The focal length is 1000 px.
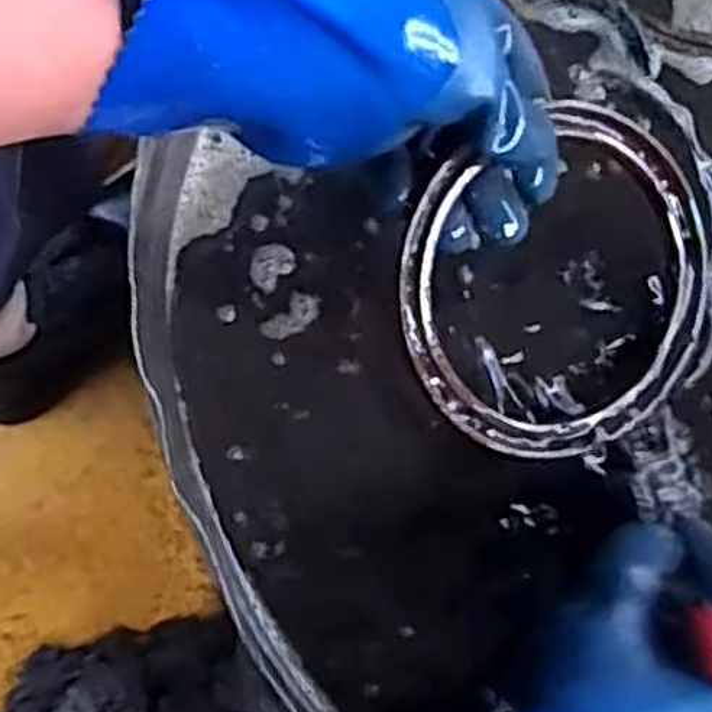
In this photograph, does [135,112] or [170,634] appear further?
[170,634]

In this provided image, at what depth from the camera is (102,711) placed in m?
0.69

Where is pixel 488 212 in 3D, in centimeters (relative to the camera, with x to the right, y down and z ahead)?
(5.5, -6.0, 41.3)

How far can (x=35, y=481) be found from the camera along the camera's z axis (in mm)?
748

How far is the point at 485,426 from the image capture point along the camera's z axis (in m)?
0.43

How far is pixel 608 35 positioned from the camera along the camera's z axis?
491 mm

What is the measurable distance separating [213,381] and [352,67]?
177mm

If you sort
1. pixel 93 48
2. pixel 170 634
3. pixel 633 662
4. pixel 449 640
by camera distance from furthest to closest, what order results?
pixel 170 634
pixel 449 640
pixel 633 662
pixel 93 48

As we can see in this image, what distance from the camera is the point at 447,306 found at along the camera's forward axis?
47.1 centimetres

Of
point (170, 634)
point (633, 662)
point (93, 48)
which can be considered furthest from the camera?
point (170, 634)

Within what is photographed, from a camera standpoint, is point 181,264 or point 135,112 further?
point 181,264

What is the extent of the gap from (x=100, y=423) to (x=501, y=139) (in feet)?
1.53

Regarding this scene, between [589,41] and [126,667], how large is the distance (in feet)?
1.67

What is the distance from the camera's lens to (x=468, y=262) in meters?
0.47

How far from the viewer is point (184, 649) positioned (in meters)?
0.70

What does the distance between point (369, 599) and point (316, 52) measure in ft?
0.80

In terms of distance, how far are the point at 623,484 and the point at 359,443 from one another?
121 millimetres

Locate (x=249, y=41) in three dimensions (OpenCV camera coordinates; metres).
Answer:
(-0.034, -0.102, 0.320)

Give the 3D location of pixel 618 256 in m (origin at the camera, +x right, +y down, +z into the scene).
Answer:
(0.125, -0.048, 0.476)

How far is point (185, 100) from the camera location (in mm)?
335

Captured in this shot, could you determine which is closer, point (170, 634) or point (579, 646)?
point (579, 646)

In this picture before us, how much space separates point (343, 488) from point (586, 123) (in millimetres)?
193

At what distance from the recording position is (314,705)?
1.421 ft
